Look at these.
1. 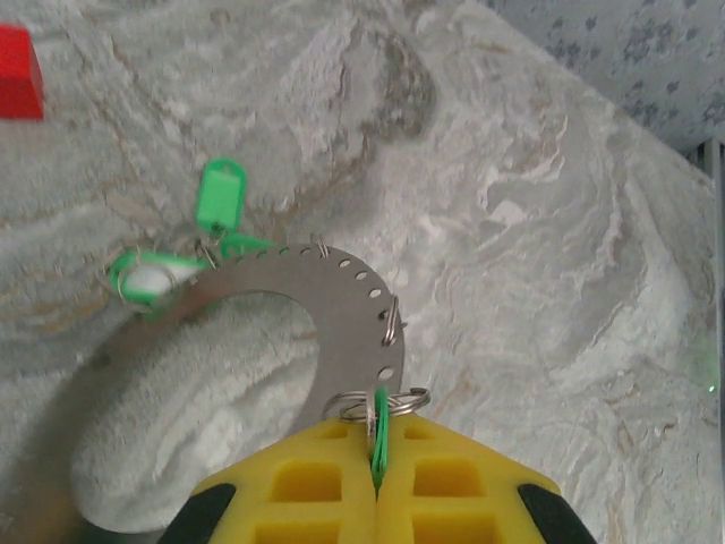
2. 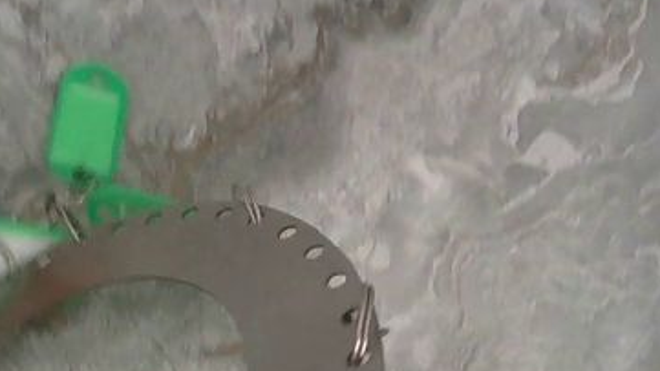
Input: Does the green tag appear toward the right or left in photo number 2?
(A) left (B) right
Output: A
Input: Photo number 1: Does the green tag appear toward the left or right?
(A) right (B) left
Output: B
